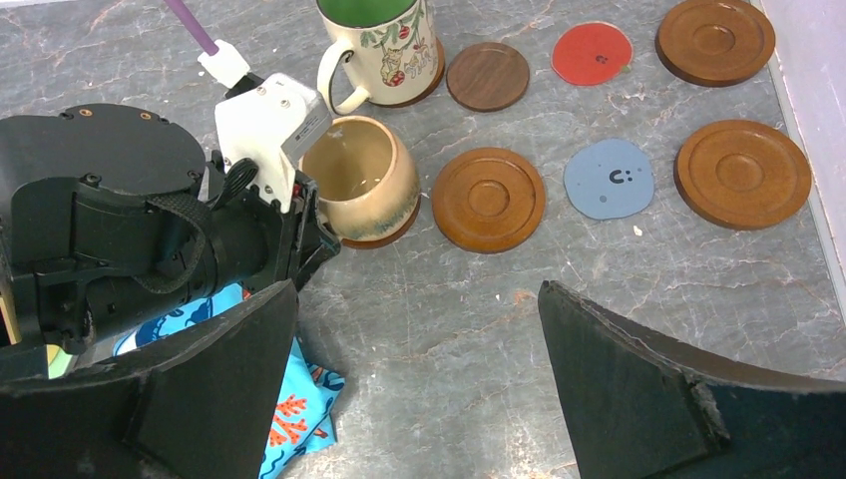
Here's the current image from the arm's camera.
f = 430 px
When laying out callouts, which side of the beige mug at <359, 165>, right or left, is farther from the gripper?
Left.

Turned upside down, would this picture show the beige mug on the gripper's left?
No.

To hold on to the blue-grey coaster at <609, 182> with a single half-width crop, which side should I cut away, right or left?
Left.

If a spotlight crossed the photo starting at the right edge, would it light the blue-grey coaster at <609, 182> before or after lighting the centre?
Before.

